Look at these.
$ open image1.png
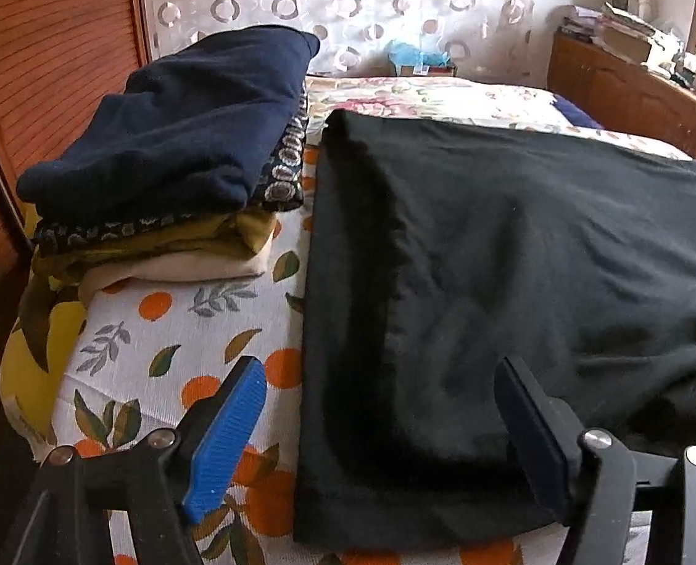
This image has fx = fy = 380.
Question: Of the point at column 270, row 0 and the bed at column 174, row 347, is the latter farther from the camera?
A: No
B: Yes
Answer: A

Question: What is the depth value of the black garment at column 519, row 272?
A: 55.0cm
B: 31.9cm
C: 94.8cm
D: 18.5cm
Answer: D

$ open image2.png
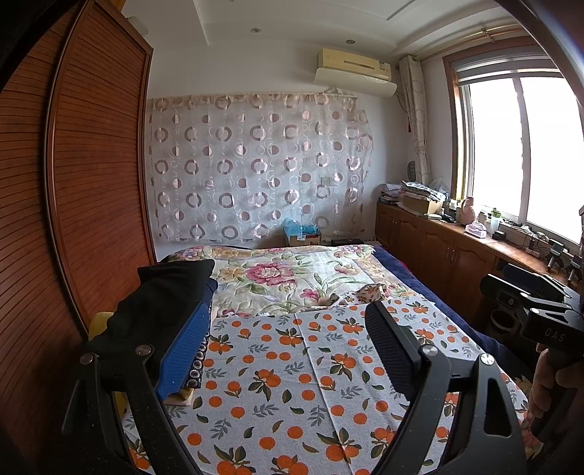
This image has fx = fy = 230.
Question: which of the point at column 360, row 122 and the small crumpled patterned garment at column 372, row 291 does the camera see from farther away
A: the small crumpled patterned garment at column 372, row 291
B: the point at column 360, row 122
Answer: B

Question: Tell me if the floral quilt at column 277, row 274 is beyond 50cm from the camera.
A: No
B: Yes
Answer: B

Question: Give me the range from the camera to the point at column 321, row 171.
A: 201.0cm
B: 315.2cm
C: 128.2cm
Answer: A

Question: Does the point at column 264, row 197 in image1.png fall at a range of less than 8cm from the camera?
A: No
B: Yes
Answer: A

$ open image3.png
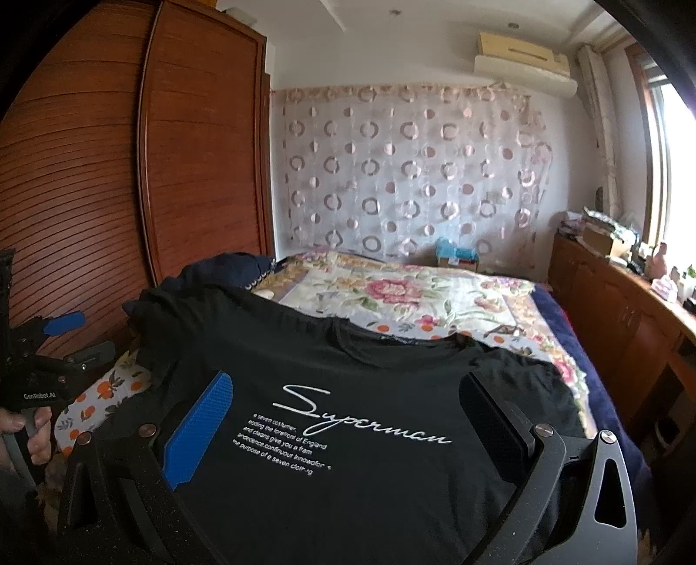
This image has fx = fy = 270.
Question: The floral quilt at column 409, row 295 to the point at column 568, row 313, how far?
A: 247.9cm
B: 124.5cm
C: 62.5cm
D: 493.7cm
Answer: B

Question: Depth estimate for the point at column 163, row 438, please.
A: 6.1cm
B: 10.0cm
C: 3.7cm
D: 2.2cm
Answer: A

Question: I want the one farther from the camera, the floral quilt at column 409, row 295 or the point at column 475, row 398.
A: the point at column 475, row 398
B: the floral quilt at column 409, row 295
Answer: B

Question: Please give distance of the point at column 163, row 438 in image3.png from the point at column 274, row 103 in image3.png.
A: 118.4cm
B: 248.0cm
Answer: B

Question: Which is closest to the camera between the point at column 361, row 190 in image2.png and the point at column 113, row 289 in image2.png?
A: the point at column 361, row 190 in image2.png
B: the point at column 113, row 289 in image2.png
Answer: B

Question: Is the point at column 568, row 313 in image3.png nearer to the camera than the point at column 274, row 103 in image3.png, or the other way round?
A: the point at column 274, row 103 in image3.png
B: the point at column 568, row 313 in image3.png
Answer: B

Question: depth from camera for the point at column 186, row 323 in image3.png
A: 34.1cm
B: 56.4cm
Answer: A

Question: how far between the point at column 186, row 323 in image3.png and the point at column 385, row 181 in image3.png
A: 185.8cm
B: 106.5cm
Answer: A

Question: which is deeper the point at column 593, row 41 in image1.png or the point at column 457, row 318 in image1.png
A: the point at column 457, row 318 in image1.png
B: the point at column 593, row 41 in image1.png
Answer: B

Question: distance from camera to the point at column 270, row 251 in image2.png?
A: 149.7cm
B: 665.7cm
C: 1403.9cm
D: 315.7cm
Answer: A

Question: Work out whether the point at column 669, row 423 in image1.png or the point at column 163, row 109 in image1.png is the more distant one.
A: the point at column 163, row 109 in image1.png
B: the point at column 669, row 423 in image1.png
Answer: A

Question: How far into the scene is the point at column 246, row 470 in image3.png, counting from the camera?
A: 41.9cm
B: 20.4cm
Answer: B

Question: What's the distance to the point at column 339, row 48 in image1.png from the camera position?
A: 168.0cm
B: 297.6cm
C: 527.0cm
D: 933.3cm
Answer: A

